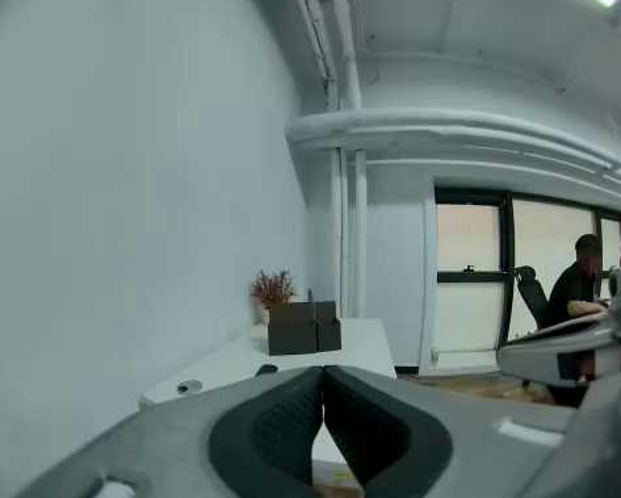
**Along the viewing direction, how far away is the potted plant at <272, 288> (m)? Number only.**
0.90

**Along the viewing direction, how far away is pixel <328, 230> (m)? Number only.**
1.75

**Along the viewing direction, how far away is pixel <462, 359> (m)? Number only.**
1.50

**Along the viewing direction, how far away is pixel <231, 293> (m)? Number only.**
0.79

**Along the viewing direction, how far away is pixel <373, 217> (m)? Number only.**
1.65

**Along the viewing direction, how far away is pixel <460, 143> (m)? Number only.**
1.23

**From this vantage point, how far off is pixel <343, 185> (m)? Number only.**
1.54

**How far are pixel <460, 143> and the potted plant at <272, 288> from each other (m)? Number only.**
1.69

